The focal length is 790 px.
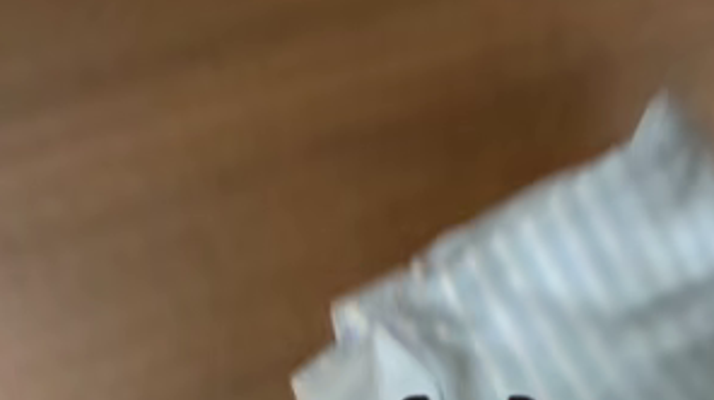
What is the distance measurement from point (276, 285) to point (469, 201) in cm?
6.6

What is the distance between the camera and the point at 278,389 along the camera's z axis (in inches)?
9.59

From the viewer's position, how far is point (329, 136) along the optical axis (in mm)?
256

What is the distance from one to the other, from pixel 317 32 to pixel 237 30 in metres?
0.03

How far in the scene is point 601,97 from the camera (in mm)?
258

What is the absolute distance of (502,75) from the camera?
0.851ft

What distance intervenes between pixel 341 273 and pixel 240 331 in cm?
3.4

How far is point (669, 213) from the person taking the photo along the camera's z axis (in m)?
0.24

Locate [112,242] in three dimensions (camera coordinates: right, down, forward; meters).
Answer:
(-0.072, 0.012, 0.251)

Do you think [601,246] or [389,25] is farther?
[389,25]

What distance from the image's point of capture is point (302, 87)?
25.8 cm

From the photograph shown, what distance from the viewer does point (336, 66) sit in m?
0.26

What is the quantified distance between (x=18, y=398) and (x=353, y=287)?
10.0 cm

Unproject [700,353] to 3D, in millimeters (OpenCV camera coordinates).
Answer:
(110, 50, 241)

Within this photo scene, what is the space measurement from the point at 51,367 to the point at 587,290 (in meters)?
0.16

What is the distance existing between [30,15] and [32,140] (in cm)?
4.1

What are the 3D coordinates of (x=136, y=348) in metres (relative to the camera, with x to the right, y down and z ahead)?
(-0.064, 0.043, 0.246)

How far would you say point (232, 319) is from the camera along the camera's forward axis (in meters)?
0.25

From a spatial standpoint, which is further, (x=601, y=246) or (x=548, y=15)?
(x=548, y=15)

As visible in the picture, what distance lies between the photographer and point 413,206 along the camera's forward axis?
0.25 metres
